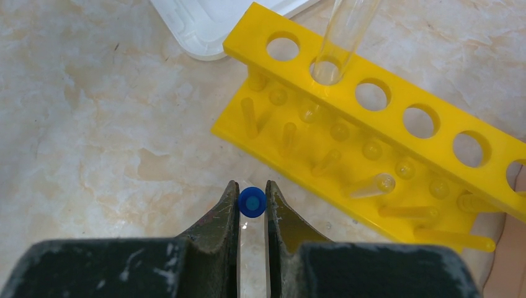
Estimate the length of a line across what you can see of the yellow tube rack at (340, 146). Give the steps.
True span ≈ 21.8 cm
Edges: (246, 79), (496, 211)
Span in the image = √((496 − 246)² + (211 − 79)²) = 283 px
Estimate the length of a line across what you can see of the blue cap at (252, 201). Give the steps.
True span ≈ 1.3 cm
Edges: (252, 187), (252, 217)
Span in the image = 217 − 187 = 30 px
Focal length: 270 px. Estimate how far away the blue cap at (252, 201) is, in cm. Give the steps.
Distance = focal length × true span / span in the image = 270 × 1.3 / 30 = 11.7 cm
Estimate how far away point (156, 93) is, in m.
0.263
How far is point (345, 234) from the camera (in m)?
0.230
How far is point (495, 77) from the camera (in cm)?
26.1
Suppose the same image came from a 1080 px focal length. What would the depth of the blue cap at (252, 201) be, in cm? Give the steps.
Distance = focal length × true span / span in the image = 1080 × 1.3 / 30 = 46.8 cm
